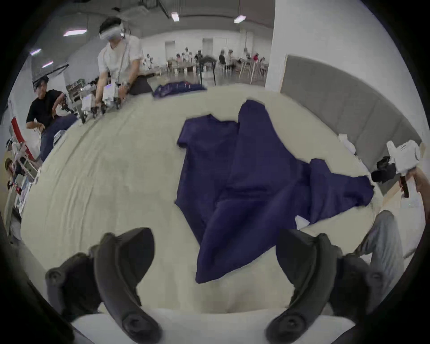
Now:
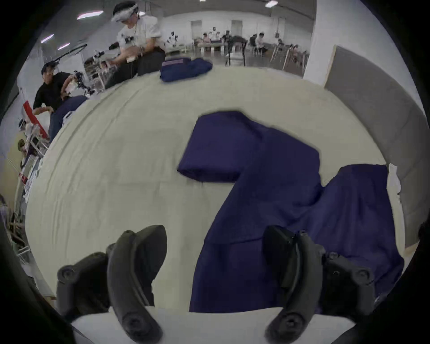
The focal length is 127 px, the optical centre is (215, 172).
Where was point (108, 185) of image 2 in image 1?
[134, 159]
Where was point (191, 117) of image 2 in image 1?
[182, 123]
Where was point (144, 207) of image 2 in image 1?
[163, 162]
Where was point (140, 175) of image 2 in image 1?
[157, 150]
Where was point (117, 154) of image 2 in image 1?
[136, 144]
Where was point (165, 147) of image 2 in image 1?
[169, 137]
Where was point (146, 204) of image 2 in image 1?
[164, 161]
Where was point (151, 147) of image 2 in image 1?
[161, 138]
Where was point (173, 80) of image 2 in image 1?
[162, 101]
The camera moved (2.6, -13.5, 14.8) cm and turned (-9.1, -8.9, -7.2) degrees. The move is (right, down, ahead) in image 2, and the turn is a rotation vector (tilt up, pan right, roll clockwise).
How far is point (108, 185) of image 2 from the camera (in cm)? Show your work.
In image 1: (134, 159)
Lens distortion: too large to triangulate
Depth ≈ 17.7 cm
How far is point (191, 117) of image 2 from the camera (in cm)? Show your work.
In image 1: (182, 123)
Lens distortion: too large to triangulate
Depth ≈ 26.4 cm
